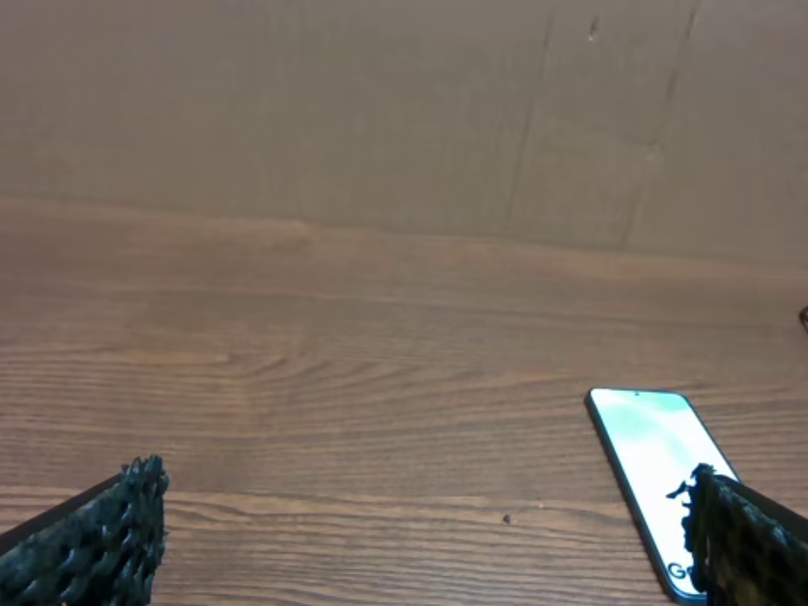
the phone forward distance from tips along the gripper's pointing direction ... 21.8 centimetres
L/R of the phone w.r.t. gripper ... Right
